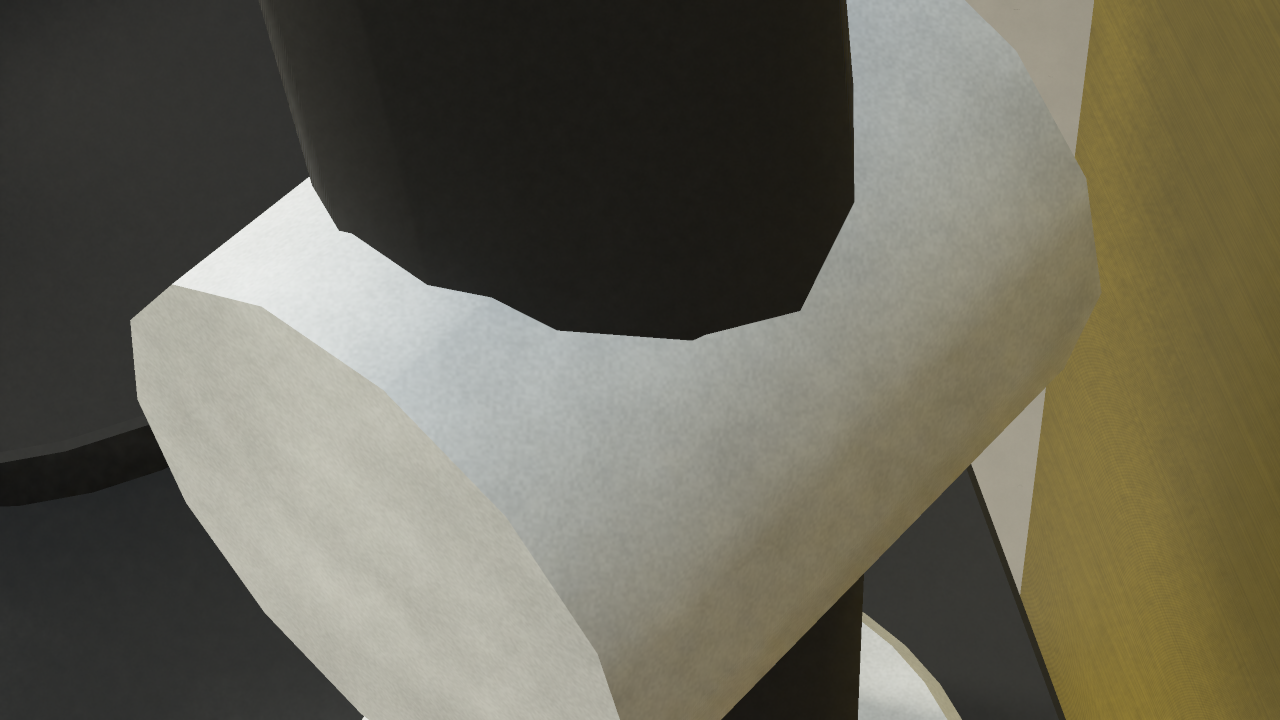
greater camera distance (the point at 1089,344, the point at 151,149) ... The point at 1089,344.
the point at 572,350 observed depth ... 330mm.
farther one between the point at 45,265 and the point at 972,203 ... The point at 45,265.
